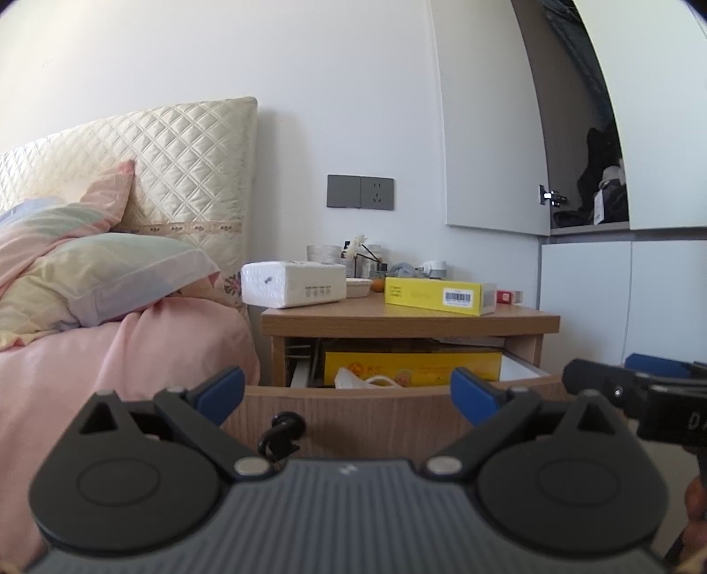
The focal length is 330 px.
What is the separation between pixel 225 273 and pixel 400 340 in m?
0.40

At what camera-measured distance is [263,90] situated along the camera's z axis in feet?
2.44

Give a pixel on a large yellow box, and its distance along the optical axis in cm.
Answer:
[411, 364], 43.4 cm

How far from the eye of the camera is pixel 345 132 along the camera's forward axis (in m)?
0.78

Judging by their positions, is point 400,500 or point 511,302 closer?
point 400,500

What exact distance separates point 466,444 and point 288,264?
0.36m

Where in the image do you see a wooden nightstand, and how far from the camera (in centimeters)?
(409,317), 37.3 centimeters

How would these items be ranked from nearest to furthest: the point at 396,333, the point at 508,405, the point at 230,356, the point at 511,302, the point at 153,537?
the point at 153,537, the point at 508,405, the point at 396,333, the point at 230,356, the point at 511,302

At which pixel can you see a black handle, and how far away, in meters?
[283,435], 0.185 meters

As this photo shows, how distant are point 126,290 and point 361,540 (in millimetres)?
416

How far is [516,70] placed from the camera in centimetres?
77.8

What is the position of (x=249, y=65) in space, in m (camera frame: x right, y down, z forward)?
(-0.287, -0.648, 0.730)

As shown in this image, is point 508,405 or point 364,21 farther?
point 364,21

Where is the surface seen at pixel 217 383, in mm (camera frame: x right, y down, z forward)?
(-49, 33, 111)

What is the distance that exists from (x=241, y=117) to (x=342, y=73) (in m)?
0.32

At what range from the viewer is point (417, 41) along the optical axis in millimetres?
769

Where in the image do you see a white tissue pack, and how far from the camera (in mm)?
(294, 283), 409 mm

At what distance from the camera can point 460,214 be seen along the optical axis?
2.675 feet

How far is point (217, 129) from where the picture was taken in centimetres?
63.4

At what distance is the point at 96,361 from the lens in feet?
0.69

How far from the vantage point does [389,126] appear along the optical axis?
79.3 centimetres

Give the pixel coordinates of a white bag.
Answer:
(347, 380)
